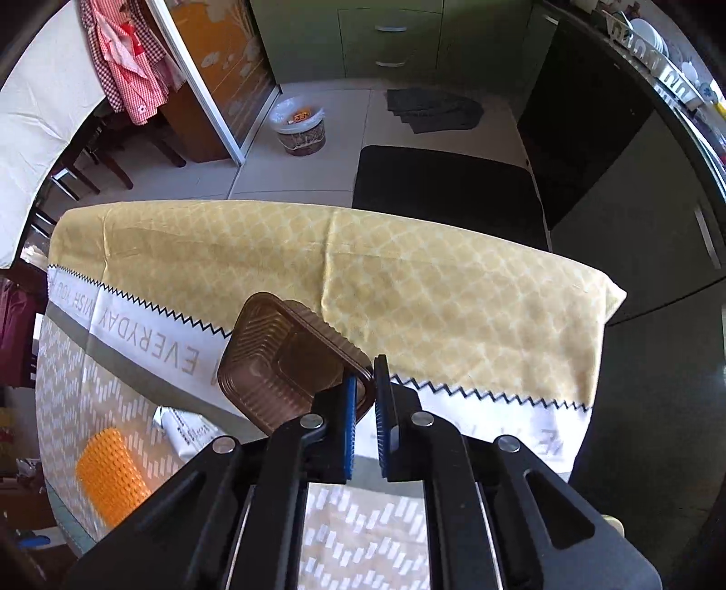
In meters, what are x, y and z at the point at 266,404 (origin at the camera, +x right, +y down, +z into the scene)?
(-0.042, 0.046, 0.113)

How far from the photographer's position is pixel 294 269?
0.511ft

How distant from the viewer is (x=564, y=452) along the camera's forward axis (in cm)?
12.9

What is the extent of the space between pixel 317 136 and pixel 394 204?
45.4 centimetres

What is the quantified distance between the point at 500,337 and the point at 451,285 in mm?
42

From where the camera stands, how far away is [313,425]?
72mm

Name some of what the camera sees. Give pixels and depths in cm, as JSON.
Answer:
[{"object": "black mat", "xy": [444, 181], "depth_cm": 99.6}, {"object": "brown plastic tray", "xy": [281, 363], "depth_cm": 11.8}, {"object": "lined bucket", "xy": [299, 122], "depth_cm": 94.4}]

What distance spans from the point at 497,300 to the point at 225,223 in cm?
17.1

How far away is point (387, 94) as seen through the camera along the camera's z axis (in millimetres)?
1191

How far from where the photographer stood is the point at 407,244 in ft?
0.485

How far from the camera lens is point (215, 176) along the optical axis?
3.621 ft

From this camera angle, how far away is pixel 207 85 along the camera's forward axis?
0.710 m

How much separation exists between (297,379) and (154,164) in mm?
1866

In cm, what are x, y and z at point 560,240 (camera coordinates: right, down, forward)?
(69.1, -20.5, 77.0)

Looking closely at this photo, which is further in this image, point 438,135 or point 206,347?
point 438,135

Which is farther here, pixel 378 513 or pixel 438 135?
pixel 438 135

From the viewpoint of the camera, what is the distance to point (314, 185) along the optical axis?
102.6cm

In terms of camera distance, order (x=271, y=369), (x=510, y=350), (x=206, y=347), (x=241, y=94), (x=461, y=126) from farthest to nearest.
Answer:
(x=461, y=126), (x=241, y=94), (x=206, y=347), (x=510, y=350), (x=271, y=369)
